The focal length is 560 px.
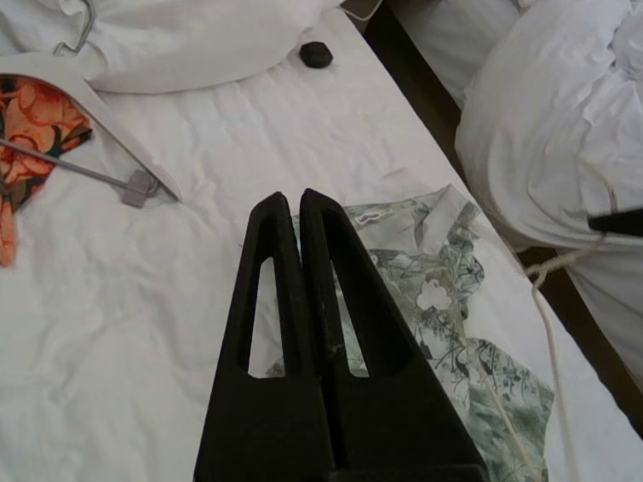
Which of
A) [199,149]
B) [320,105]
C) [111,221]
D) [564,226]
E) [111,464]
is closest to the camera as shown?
[111,464]

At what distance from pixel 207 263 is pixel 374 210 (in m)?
0.263

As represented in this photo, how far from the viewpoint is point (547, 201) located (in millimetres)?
1283

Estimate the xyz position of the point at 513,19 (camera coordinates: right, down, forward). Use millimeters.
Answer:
(480, -567, 1475)

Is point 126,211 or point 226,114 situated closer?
point 126,211

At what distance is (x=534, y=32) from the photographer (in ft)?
4.414

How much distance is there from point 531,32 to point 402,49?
59.8 centimetres

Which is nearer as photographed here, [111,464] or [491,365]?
[111,464]

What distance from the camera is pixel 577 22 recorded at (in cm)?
133.0

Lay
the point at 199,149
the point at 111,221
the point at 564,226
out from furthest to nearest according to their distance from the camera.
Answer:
the point at 564,226 → the point at 199,149 → the point at 111,221

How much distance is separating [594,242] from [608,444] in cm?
62.8

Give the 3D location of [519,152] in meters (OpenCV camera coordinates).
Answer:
(0.434, -0.198, 1.303)

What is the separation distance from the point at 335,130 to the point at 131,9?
376 mm

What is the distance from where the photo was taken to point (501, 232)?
1.369 metres

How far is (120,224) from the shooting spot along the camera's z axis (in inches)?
26.45

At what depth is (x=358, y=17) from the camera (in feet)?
5.162

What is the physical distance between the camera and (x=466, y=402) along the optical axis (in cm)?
64.4

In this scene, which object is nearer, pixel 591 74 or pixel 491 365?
pixel 491 365

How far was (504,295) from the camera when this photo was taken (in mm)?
821

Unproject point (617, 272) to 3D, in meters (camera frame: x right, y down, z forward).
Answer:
(0.613, 0.065, 1.252)

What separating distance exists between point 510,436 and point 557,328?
9.33 inches

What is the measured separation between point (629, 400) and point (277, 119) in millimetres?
1216

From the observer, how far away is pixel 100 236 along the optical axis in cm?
64.9
